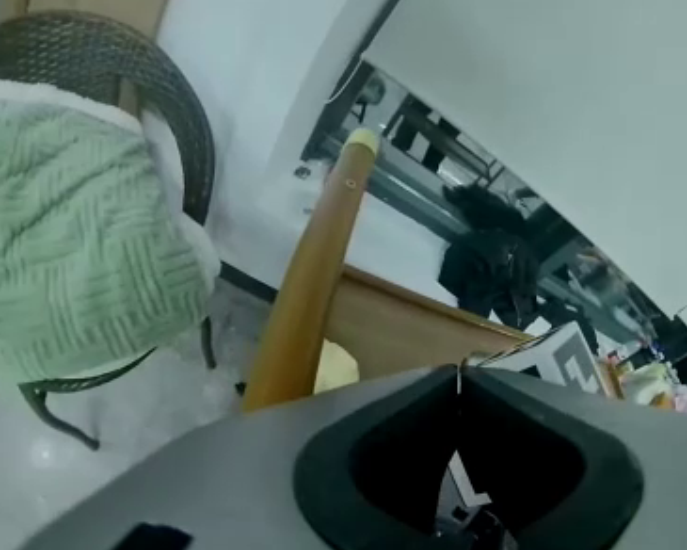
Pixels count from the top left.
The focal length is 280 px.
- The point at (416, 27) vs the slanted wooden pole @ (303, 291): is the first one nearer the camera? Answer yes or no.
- no
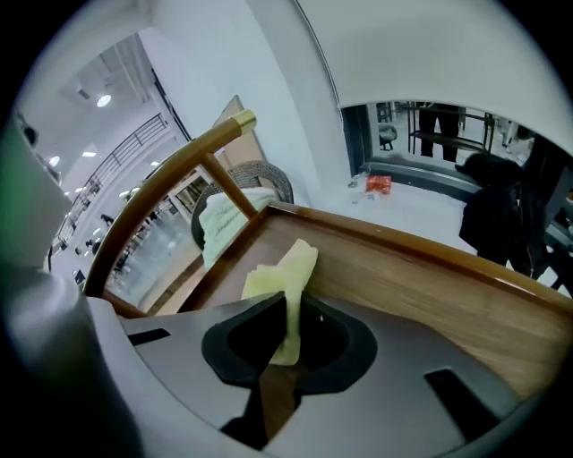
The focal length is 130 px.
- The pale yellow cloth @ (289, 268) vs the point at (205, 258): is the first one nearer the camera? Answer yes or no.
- yes
